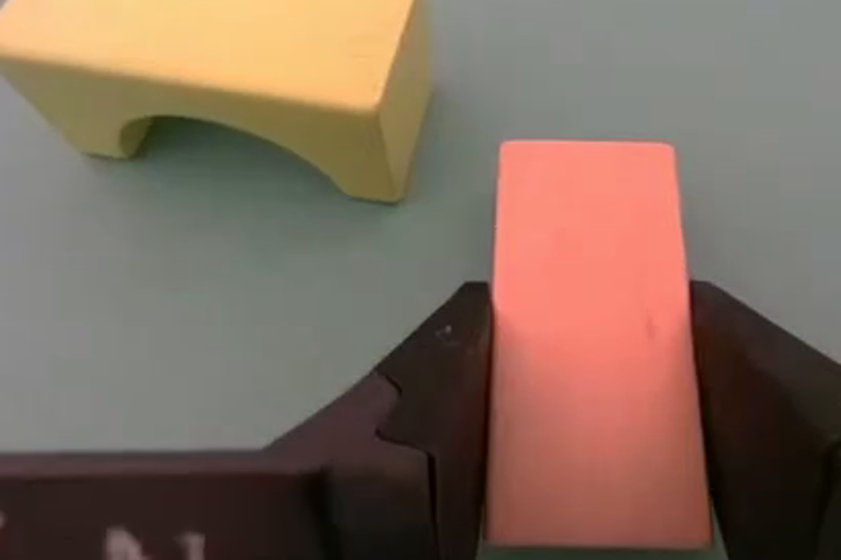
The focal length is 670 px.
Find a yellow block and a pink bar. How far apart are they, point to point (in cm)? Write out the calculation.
Yellow block: at (154, 25), depth: about 10.0 cm
Pink bar: at (595, 440), depth: about 8.6 cm
Offset across the image: about 8.7 cm
Depth offset = 10.0 - 8.6 = 1.4 cm
Total distance = sqrt(offset across the image^2 + depth offset^2) = sqrt(8.7^2 + 1.4^2) = 8.8 cm
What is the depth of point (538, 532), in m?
0.083
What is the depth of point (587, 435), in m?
0.086
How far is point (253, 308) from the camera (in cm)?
10.9
